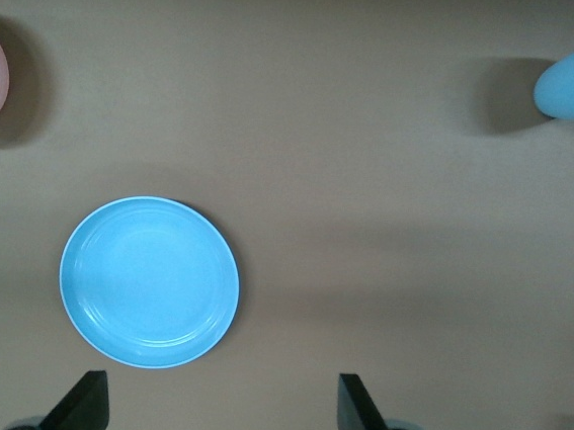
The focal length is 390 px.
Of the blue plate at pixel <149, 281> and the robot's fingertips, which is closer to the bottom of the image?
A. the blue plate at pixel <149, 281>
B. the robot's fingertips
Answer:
B
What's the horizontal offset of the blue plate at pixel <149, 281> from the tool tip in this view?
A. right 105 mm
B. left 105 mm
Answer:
B
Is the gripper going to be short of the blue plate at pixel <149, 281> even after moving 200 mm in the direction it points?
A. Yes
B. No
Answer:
A
